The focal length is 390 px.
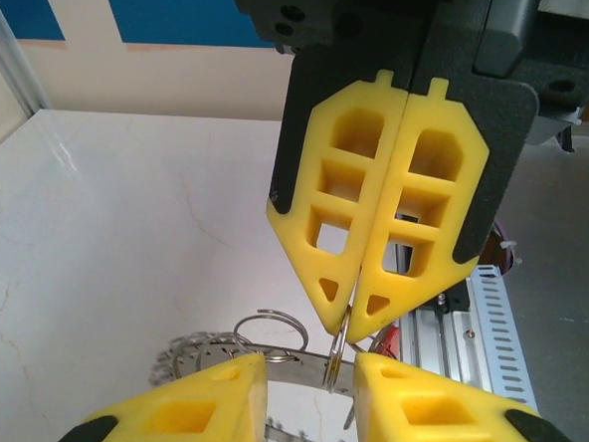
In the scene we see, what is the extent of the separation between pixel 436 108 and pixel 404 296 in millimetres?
43

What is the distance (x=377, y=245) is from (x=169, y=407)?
0.055m

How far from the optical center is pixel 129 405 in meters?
0.069

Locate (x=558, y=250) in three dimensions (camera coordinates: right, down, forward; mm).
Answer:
(349, 39, 503)

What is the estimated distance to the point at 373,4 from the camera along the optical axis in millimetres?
84

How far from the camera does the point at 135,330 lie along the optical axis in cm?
44.8

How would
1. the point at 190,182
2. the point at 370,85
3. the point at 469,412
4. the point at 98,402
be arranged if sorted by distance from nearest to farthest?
the point at 469,412
the point at 370,85
the point at 98,402
the point at 190,182

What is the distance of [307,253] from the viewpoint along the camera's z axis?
95mm

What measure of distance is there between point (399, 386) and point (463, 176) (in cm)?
4.5

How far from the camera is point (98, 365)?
1.376 feet

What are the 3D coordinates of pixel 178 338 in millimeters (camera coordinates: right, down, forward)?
(-130, 132, 438)

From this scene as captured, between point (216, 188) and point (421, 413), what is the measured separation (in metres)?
0.569

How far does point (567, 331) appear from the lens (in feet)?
1.388

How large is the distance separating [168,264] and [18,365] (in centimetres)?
19.0

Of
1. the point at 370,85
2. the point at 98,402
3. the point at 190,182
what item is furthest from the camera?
the point at 190,182

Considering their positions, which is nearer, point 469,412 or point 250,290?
point 469,412

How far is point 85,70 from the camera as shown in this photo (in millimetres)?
764

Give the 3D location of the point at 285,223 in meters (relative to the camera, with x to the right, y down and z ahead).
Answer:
(-0.002, 0.001, 0.095)

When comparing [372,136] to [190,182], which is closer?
[372,136]

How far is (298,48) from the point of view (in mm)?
119

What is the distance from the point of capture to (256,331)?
1.446 ft

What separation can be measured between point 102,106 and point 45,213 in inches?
12.54
